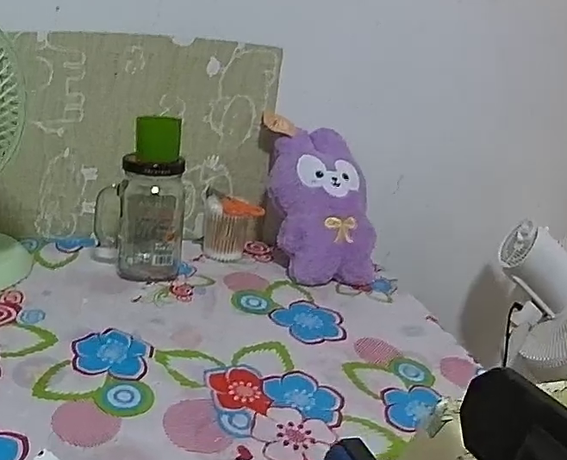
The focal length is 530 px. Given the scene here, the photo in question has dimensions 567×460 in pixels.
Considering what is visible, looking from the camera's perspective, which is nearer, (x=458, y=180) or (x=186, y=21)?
(x=186, y=21)

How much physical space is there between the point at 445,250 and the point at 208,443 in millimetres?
664

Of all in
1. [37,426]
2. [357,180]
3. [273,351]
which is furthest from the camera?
[357,180]

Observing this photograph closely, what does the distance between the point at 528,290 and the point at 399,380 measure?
44.4 centimetres

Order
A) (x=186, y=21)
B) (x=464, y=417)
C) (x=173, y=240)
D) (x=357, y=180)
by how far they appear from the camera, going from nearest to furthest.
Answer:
(x=464, y=417)
(x=173, y=240)
(x=186, y=21)
(x=357, y=180)

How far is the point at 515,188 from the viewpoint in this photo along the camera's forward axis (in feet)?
3.057

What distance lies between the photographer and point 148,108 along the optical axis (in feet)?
2.206

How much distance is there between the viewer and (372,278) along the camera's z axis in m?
0.692

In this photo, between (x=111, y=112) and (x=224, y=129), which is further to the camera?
(x=224, y=129)

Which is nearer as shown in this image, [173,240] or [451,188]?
[173,240]

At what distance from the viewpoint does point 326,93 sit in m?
0.749

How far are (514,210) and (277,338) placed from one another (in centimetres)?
63.6

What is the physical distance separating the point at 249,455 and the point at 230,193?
1.471ft

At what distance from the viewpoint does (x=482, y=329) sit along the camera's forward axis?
102.5cm

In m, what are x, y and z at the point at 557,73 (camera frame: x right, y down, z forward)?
(0.540, -0.299, 0.886)

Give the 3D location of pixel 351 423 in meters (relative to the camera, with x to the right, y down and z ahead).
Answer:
(0.062, 0.155, 0.417)

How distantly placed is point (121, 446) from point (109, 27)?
0.512 meters

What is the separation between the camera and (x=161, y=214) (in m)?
0.571

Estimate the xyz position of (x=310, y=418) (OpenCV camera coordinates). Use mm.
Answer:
(27, 150, 415)

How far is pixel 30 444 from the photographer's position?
0.319 meters

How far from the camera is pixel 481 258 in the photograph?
0.957 meters

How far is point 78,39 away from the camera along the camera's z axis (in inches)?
24.03

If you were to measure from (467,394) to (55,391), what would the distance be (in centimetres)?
36.5
